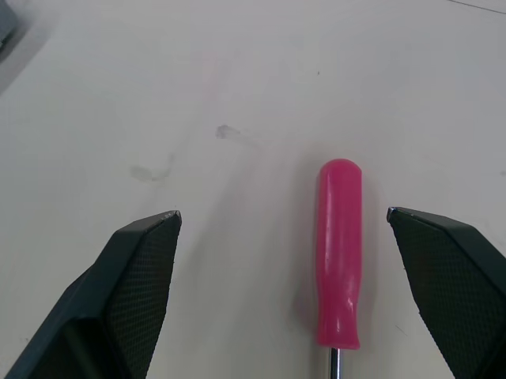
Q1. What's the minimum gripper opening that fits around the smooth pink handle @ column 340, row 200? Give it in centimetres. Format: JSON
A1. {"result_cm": 1.9}

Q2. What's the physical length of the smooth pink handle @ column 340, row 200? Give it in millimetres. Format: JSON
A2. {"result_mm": 81}

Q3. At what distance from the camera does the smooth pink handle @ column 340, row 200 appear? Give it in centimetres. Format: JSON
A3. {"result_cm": 13.9}

